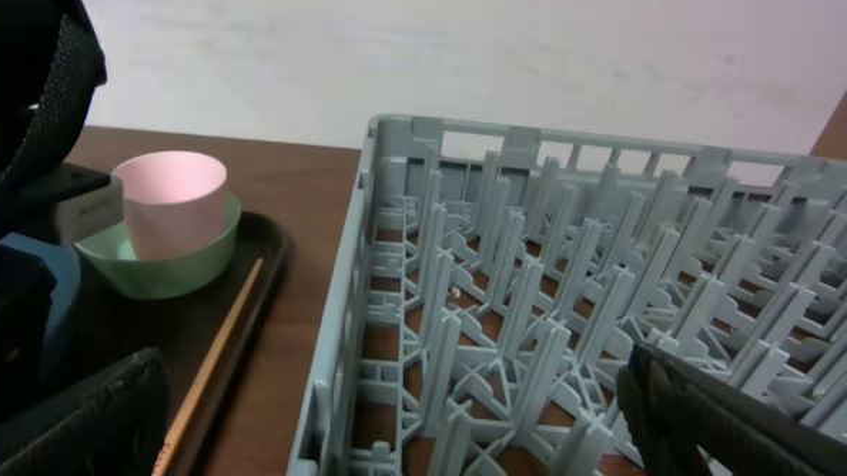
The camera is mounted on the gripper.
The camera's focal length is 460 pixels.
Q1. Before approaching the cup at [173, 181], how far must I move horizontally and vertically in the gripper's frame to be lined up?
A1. 0.163 m left, 0.049 m down

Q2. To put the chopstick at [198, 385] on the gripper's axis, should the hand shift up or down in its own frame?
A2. down

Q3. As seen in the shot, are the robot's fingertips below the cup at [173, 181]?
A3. yes

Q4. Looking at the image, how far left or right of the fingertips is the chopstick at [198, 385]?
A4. 0.111 m left

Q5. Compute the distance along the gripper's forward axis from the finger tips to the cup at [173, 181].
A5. 0.256 m

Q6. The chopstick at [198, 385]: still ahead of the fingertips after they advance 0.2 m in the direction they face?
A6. no

